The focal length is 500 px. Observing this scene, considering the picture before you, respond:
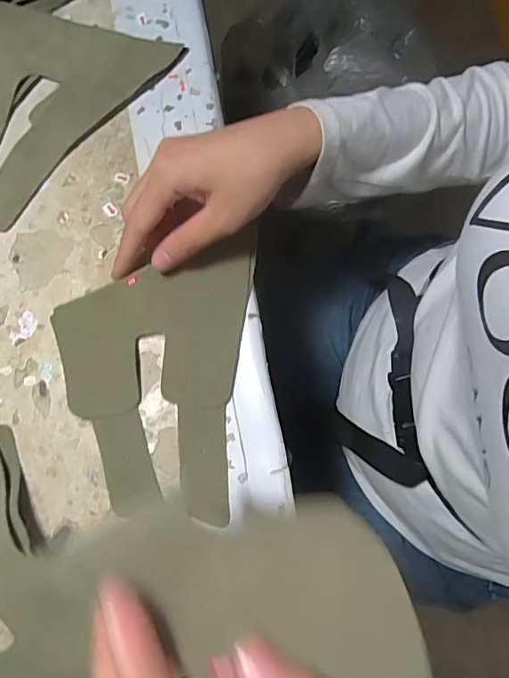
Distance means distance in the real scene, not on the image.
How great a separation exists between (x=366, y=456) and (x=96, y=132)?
0.319m

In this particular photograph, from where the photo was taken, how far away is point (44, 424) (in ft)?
1.021

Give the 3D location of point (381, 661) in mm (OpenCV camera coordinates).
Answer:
(36, 93, 150)

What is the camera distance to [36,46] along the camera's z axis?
1.182 ft

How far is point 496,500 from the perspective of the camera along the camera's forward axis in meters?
0.233

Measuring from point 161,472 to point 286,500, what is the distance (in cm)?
7.7

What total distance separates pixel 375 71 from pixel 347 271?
0.187 metres

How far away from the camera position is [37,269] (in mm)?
333

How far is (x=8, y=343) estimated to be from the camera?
321mm

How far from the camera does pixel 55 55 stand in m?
0.362

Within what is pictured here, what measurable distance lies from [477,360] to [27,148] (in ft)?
1.057

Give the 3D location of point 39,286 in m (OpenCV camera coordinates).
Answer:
(-0.147, -0.036, 0.330)

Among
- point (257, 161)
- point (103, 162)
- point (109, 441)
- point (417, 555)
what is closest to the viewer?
point (257, 161)

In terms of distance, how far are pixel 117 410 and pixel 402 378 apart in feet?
0.679

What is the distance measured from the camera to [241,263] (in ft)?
1.075

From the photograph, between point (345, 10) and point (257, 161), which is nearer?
point (257, 161)

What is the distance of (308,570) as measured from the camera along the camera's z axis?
173 millimetres

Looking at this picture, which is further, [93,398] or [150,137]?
[150,137]

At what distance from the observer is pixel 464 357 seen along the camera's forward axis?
262 mm

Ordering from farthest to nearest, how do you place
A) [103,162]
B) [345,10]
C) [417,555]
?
[345,10], [417,555], [103,162]

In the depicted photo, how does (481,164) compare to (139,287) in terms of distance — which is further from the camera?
(481,164)

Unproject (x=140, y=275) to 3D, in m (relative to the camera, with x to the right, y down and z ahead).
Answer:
(-0.075, -0.042, 0.320)

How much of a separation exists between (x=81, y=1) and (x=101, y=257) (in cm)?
21.9
